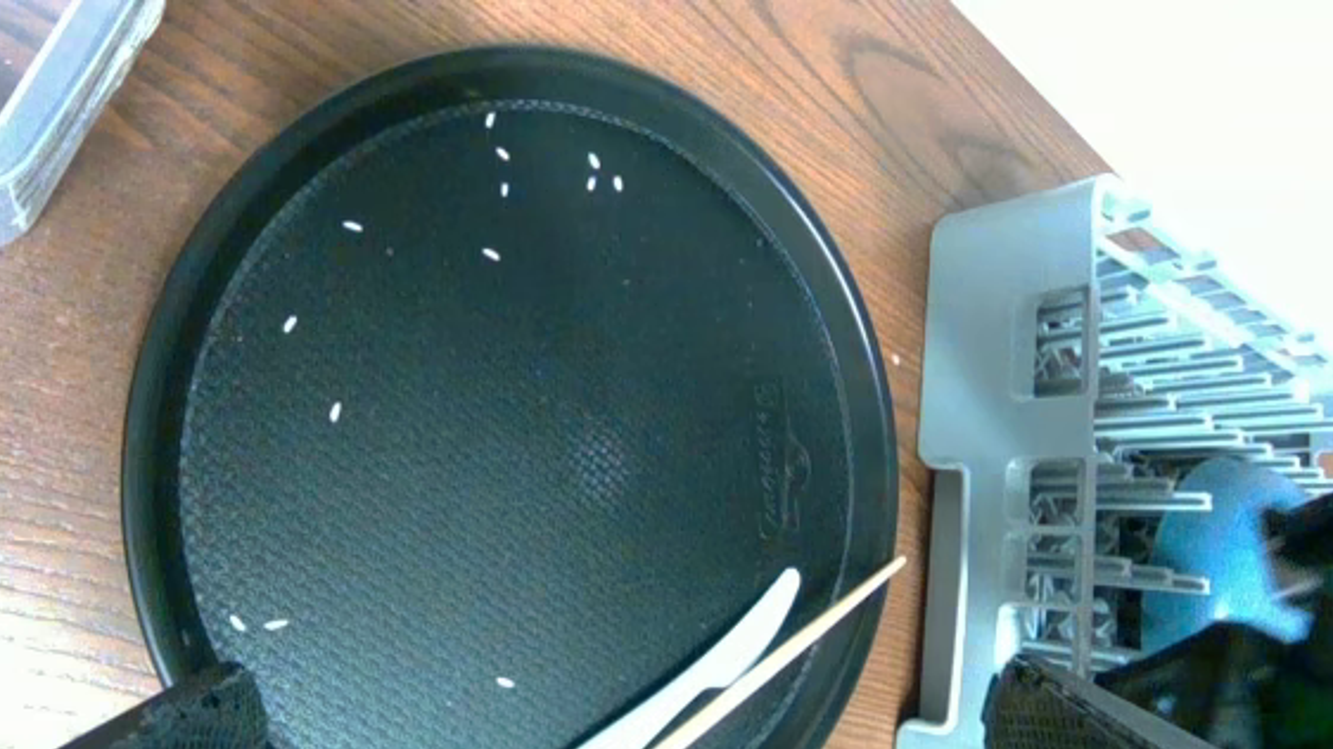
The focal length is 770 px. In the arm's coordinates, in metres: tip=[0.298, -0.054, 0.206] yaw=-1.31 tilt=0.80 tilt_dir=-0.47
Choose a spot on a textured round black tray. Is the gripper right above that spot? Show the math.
Textured round black tray: pixel (508, 418)
Going straight down, the gripper lands at: (280, 574)
Offset right in the image ≈ 0.085 m
Offset up in the image ≈ 0.061 m
Image right, in the arm's axes = (cos(yaw), sin(yaw)) = (cos(-1.31), sin(-1.31)) = (0.258, -0.966)
Image up, in the arm's axes = (-sin(yaw), cos(yaw)) = (0.966, 0.258)
Move = offset right × image right + offset up × image up = 0.085 × (0.258, -0.966) + 0.061 × (0.966, 0.258) = (0.081, -0.066) m
New position = tip + move = (0.298, -0.054) + (0.081, -0.066) = (0.379, -0.120) m
Distance to move = √(0.081² + (-0.066)²) = 0.104 m
Lined up (within 0.02 m)? 0.104 ≥ 0.02, so no
